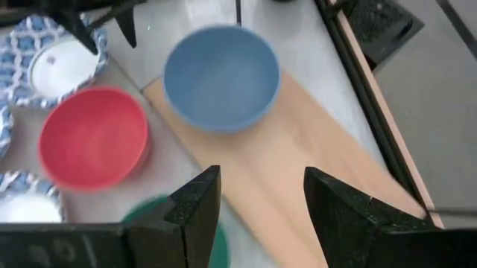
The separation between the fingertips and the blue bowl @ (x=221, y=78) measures 274 mm.
